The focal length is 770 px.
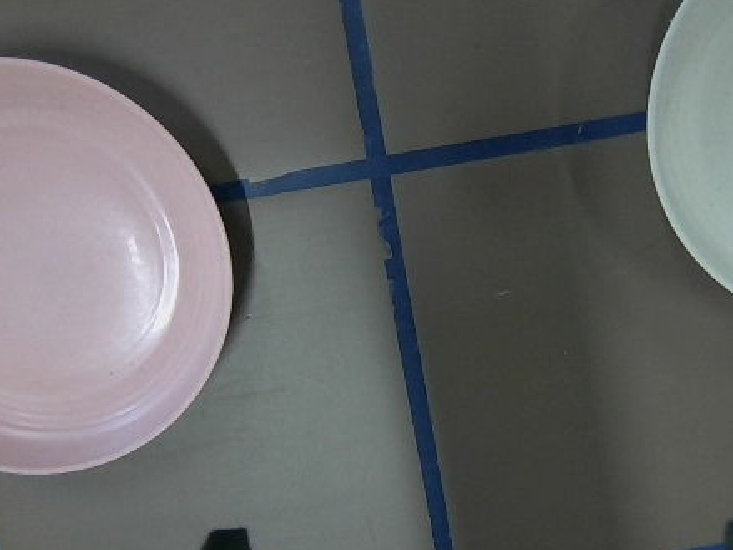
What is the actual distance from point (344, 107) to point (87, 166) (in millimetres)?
129

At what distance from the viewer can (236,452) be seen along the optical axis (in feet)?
1.380

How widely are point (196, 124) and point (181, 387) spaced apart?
0.431 ft

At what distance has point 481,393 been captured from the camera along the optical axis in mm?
407

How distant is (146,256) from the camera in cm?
39.9

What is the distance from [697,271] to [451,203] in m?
0.132

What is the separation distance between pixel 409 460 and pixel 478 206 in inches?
5.56

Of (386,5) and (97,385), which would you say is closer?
(386,5)

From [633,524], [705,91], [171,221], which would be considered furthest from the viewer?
[633,524]

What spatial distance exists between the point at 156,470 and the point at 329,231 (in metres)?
0.160

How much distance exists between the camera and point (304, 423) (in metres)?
0.415

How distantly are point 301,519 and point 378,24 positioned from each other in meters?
0.262

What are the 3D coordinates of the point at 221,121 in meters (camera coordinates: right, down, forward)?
(-0.071, -0.076, 0.385)

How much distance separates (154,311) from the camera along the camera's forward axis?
0.404 m

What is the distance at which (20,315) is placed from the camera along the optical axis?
16.04 inches

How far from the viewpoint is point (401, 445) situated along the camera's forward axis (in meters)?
0.415

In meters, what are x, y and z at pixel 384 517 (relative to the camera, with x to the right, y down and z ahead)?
(0.010, 0.132, 0.424)

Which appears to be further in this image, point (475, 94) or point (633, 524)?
point (633, 524)

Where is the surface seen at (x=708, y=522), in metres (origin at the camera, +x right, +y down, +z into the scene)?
(0.188, 0.136, 0.416)

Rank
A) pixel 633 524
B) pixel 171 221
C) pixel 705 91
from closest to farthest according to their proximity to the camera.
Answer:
pixel 705 91
pixel 171 221
pixel 633 524

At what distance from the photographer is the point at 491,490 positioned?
16.46 inches

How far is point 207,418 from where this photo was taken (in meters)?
0.418
